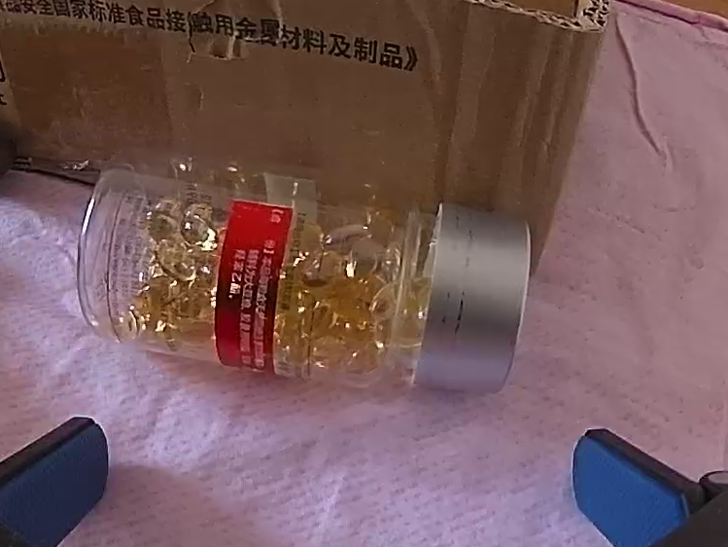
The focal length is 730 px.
(1) Which side border of the image, right or left, has more space between it and the pill bottle at (234,269)?
Solution: Right
(2) On which side should I place a label so it sits over the pill bottle at (234,269), left or right?
Solution: Left
